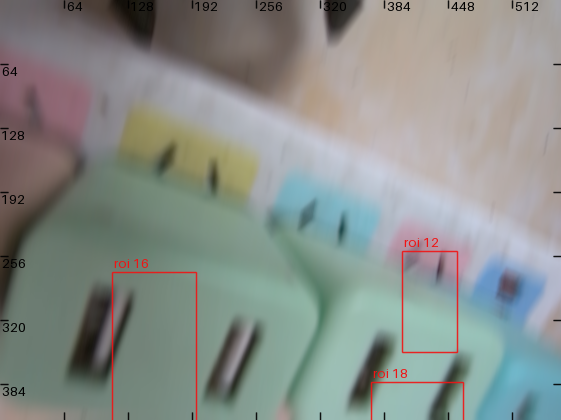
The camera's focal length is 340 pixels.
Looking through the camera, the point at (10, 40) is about 6.2 cm away.
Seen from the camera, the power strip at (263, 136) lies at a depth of 8.6 cm.
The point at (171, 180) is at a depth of 7.0 cm.
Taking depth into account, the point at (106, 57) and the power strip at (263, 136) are 3.9 cm apart.
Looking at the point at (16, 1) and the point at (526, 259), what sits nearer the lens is the point at (16, 1).
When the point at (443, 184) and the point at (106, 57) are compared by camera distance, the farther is the point at (443, 184).
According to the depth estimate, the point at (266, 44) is 10.7 cm from the camera.
